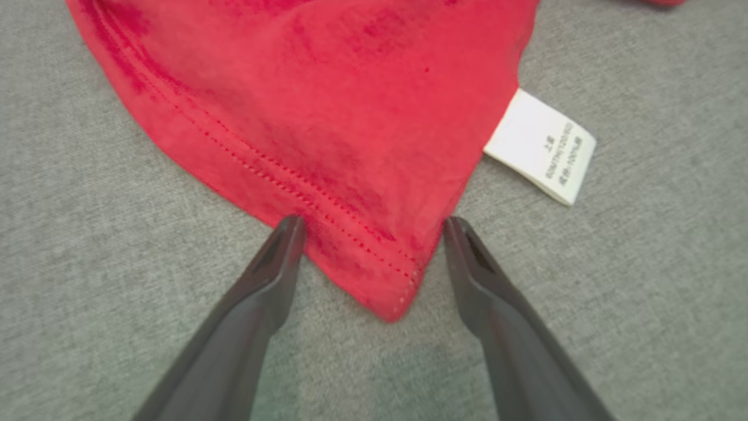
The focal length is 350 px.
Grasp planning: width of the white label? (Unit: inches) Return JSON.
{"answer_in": 1.2}
